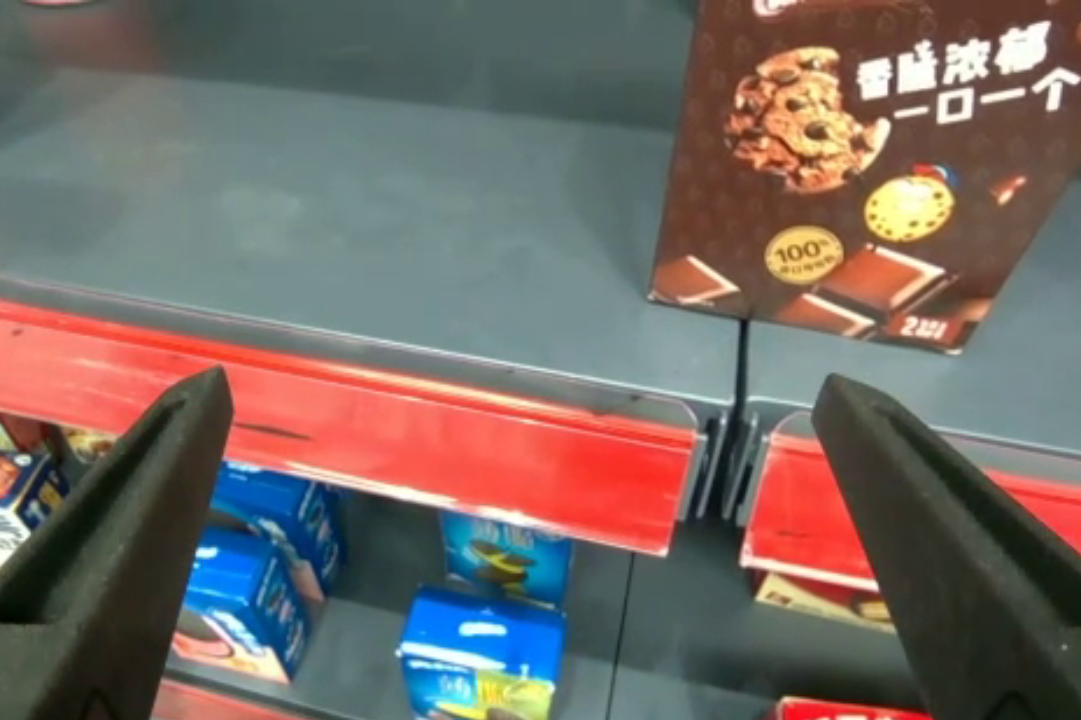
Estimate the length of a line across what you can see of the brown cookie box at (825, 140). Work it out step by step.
Actual size ≈ 8.8 cm
Edges: (681, 119), (1070, 178)
Size in pixels = sqrt((1070 - 681)^2 + (178 - 119)^2) = 393 px
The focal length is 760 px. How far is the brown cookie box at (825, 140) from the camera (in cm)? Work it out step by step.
Depth = focal length * actual size / size in pixels = 760 * 8.8 / 393 = 17.0 cm
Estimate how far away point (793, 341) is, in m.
0.22
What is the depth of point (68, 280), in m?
0.26
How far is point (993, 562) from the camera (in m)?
0.08
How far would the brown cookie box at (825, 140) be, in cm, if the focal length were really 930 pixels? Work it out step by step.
Depth = focal length * actual size / size in pixels = 930 * 8.8 / 393 = 20.8 cm
